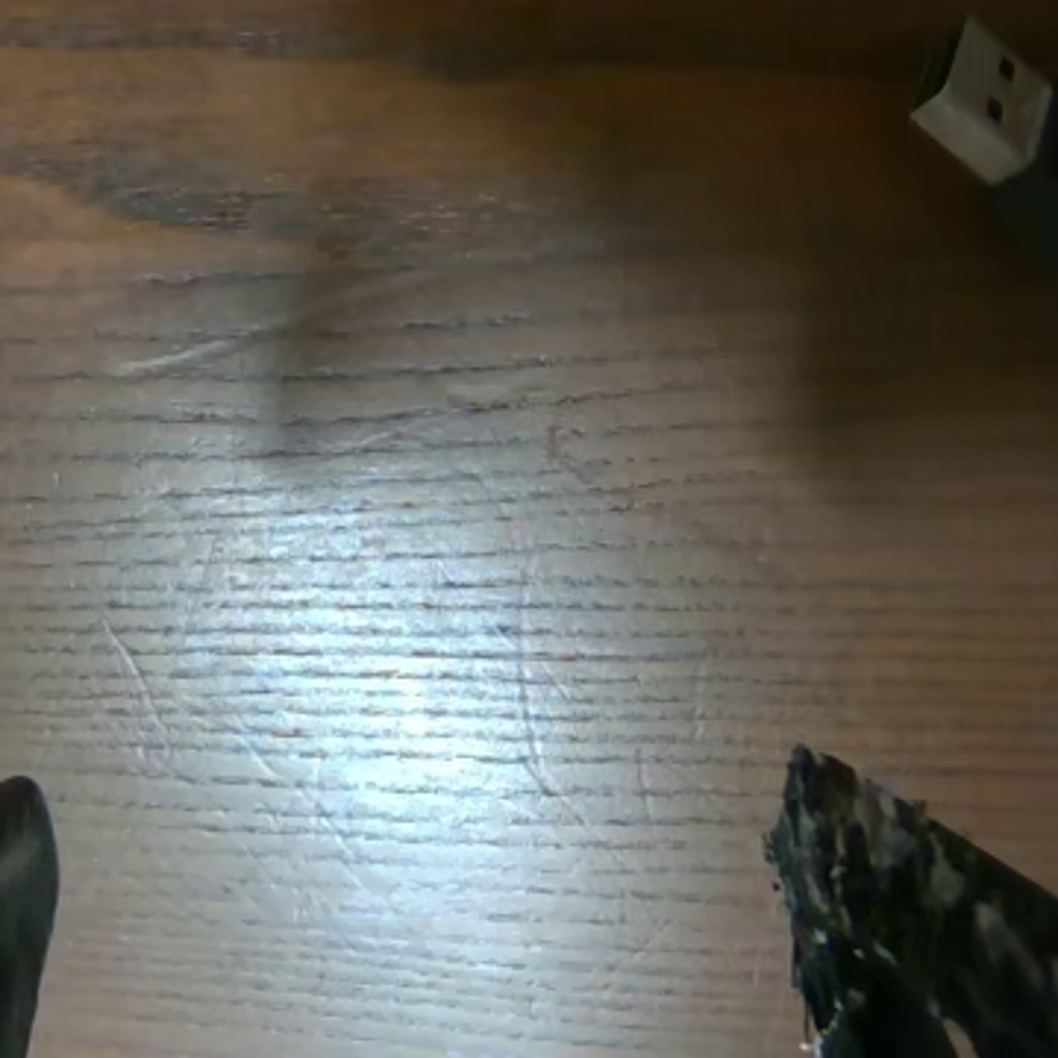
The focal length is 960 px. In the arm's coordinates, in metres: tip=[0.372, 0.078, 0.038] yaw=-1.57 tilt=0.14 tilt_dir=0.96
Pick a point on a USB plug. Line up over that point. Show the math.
USB plug: pixel (994, 98)
Going straight down, the gripper lands at: (429, 648)
Gap right in the image ≈ 0.056 m
Gap up in the image ≈ 0.073 m
Image right, in the arm's axes = (cos(yaw), sin(yaw)) = (cos(-1.57), sin(-1.57)) = (0.001, -1.000)
Image up, in the arm's axes = (-sin(yaw), cos(yaw)) = (1.000, 0.001)
Move = gap right · image right + gap up · image up = 0.056 · (0.001, -1.000) + 0.073 · (1.000, 0.001) = (0.073, -0.056) m
New position = tip + move = (0.372, 0.078) + (0.073, -0.056) = (0.445, 0.022) m
Length of the move = √(0.073² + (-0.056)²) = 0.092 m
Lined up to begin with (within 0.02 m)? 0.092 ≥ 0.02, so no
